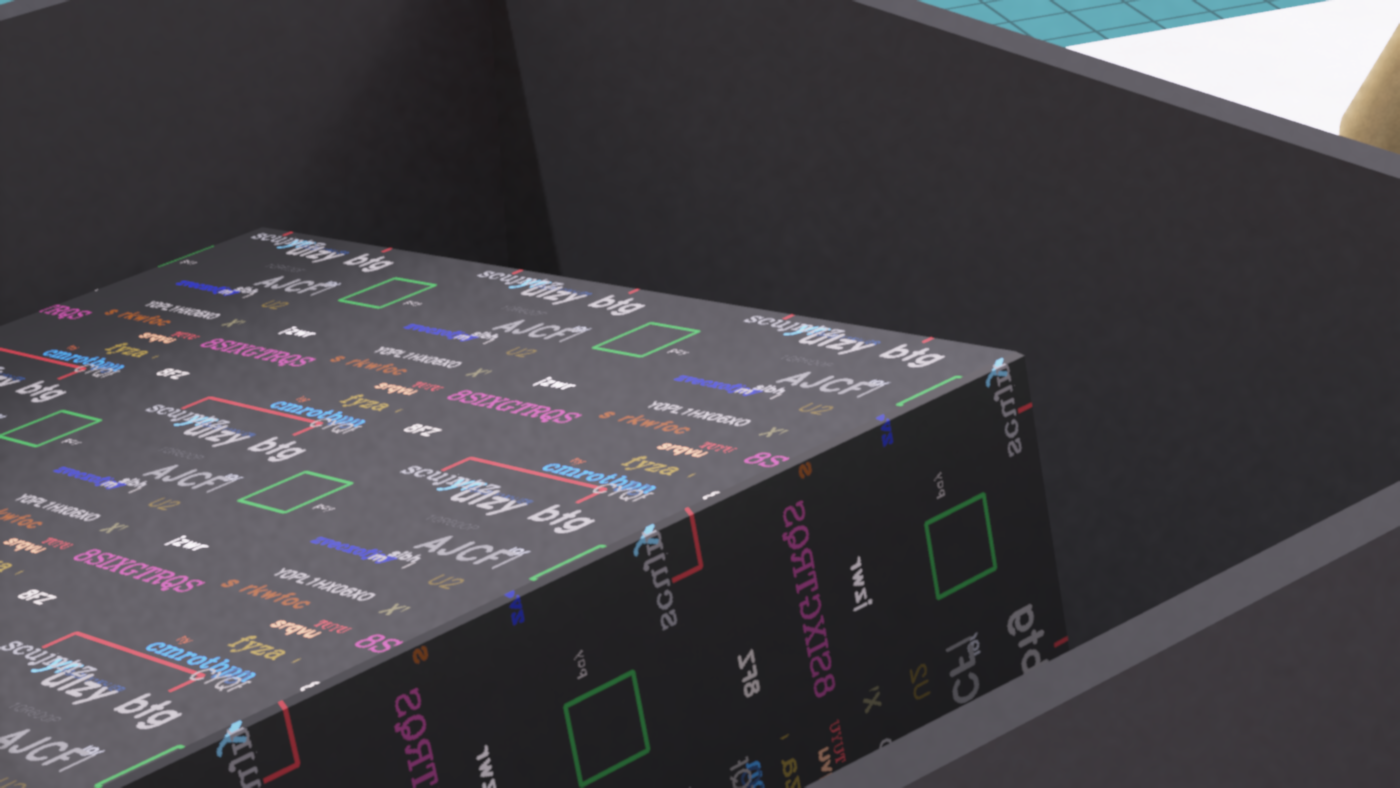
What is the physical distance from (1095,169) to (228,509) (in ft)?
0.54

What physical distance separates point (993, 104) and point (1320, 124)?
302mm

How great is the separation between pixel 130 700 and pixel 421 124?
27.7 cm

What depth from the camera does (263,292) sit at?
604 millimetres

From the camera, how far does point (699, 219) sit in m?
0.67

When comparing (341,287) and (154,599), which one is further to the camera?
(341,287)

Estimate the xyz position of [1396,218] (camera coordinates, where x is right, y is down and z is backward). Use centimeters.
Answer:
(10.5, -2.6, -54.2)

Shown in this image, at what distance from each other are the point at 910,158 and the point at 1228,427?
0.08 m

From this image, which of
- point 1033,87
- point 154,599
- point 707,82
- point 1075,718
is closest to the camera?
point 1075,718

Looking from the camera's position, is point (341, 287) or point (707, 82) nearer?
point (341, 287)

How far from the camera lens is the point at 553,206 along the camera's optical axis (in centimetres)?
70.9

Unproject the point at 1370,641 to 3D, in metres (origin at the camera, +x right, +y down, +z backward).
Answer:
(0.083, 0.031, -0.444)

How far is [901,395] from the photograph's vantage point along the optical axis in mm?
497

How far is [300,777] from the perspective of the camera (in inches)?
17.04

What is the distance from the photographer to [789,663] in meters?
0.48

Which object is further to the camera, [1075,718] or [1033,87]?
[1033,87]

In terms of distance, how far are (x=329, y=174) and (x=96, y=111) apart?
0.06m

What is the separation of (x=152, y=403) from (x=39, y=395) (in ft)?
0.08

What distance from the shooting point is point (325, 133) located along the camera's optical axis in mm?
686

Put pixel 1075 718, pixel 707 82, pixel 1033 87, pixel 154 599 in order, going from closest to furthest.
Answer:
pixel 1075 718 < pixel 154 599 < pixel 1033 87 < pixel 707 82

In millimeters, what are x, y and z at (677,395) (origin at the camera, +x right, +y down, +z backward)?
(-3, 0, -514)

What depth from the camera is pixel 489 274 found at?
1.938 ft

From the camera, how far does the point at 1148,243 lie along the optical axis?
585mm
